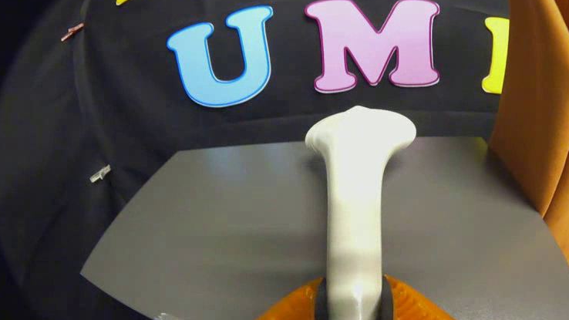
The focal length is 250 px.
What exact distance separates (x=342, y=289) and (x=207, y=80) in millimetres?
727

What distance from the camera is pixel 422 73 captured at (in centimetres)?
60.6

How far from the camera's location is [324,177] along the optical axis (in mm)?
285

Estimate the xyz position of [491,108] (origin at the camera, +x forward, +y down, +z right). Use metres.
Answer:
(0.596, -0.214, 0.644)

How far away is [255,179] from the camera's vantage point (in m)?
0.313

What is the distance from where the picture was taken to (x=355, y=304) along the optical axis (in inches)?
3.85

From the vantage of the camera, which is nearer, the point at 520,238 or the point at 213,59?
the point at 520,238

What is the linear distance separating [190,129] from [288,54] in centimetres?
40.4

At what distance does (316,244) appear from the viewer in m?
0.204

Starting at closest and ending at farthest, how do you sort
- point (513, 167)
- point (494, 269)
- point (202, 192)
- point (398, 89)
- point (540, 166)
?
1. point (494, 269)
2. point (540, 166)
3. point (513, 167)
4. point (202, 192)
5. point (398, 89)

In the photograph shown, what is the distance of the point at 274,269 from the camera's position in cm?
18.8

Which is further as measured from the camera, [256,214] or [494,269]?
[256,214]

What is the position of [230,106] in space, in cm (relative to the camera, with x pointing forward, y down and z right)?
(73.5, -18.3, -16.9)

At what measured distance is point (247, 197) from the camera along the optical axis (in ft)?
0.929

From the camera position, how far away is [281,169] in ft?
1.055

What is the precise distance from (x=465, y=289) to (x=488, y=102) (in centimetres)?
76.5

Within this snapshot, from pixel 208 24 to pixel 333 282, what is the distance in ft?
2.455

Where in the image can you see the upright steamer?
(355, 214)
